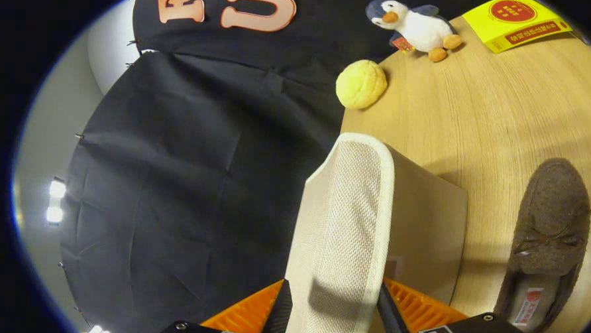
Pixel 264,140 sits 100.4 cm from the camera.
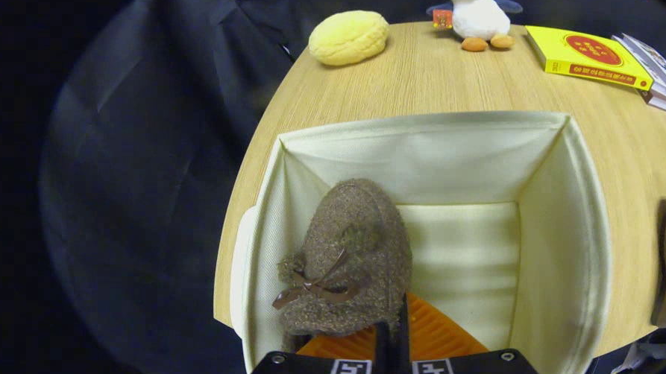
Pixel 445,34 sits 40.1 cm from the camera.
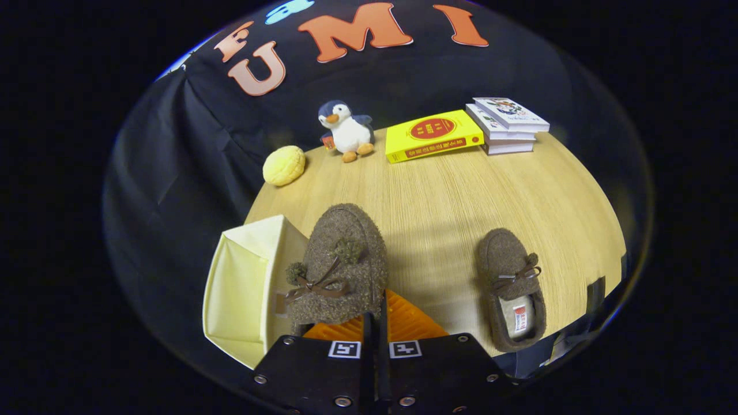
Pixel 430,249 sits 32.0 cm from the camera.
